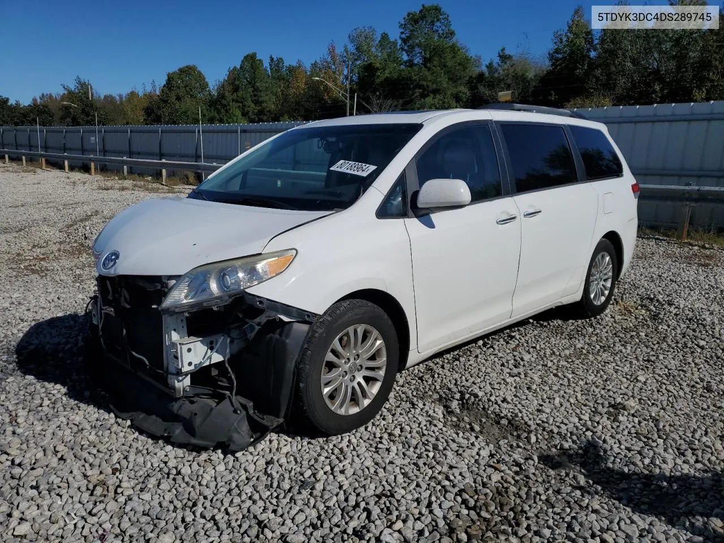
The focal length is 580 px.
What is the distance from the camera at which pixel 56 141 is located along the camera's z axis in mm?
36656

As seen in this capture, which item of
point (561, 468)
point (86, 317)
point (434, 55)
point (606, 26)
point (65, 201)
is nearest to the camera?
point (561, 468)

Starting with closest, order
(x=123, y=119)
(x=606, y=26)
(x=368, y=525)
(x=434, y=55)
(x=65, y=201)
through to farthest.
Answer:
(x=368, y=525) < (x=65, y=201) < (x=606, y=26) < (x=434, y=55) < (x=123, y=119)

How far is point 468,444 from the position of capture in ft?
11.4

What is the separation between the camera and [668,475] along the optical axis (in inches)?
126

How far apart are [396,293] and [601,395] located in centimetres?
178

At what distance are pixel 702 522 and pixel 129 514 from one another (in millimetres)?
2732

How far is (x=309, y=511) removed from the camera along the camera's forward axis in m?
2.83

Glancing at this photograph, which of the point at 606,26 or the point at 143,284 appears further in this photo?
the point at 606,26

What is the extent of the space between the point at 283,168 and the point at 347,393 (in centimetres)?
184

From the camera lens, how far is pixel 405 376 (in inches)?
175

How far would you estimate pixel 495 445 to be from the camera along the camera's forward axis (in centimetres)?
347

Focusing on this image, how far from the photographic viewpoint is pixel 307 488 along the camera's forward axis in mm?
3012

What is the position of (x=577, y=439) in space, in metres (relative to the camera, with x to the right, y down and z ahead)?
(1.31, 1.02, 3.56)

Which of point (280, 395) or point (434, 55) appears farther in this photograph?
point (434, 55)

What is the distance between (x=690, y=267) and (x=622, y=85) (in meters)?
36.1

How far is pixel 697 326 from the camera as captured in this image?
5.69 metres

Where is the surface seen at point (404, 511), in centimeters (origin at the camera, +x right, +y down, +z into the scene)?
(20, 116, 284)

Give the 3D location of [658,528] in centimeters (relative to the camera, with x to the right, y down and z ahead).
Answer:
(139, 120, 273)

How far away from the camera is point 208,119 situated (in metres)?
67.2

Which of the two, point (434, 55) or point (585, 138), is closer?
point (585, 138)

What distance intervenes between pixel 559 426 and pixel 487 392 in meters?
0.59

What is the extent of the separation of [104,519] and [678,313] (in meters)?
5.66
